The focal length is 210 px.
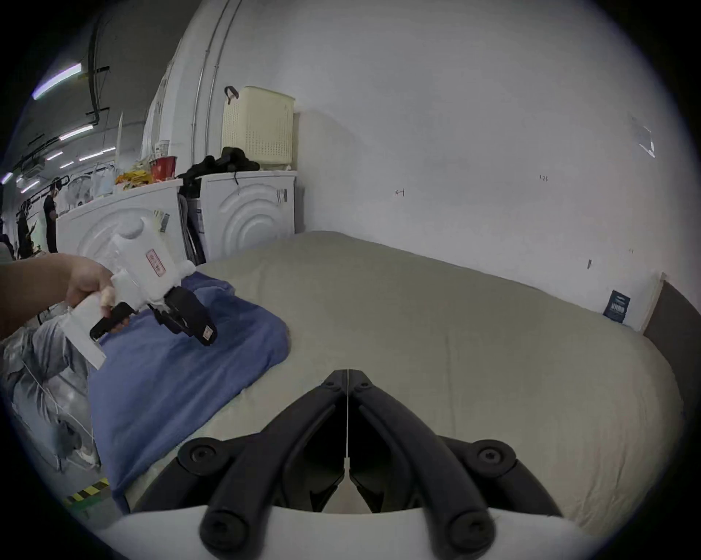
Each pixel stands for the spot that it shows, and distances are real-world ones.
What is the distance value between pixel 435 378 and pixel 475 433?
4.37 inches

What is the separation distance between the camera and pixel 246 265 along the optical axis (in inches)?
25.41

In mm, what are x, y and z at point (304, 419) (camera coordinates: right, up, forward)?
(-17, -51, 64)

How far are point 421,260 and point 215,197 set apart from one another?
0.916m

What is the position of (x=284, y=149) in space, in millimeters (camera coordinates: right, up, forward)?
(-385, 771, 1021)

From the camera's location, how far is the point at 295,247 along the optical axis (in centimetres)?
84.7

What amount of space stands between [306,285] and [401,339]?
0.958ft

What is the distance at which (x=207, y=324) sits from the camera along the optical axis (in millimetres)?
293

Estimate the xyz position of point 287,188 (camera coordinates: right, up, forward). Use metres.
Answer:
(-0.355, 0.514, 1.053)

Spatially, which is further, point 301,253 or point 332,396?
point 301,253

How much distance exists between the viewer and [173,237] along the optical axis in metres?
0.616

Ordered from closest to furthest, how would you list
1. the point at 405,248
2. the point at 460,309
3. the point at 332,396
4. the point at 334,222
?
the point at 332,396 → the point at 460,309 → the point at 405,248 → the point at 334,222

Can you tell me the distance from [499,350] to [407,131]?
3.111 ft

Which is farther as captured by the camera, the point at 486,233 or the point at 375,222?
the point at 375,222

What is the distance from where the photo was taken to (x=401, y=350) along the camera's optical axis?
34.7 cm

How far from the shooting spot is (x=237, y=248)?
897 mm

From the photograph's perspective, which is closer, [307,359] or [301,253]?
[307,359]

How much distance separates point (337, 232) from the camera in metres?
1.198

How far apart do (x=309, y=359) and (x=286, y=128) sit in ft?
4.087

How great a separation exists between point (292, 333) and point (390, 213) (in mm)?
809

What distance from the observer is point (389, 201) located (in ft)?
3.165

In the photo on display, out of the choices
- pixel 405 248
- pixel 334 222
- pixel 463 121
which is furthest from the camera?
pixel 334 222

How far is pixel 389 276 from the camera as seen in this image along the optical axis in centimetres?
63.8
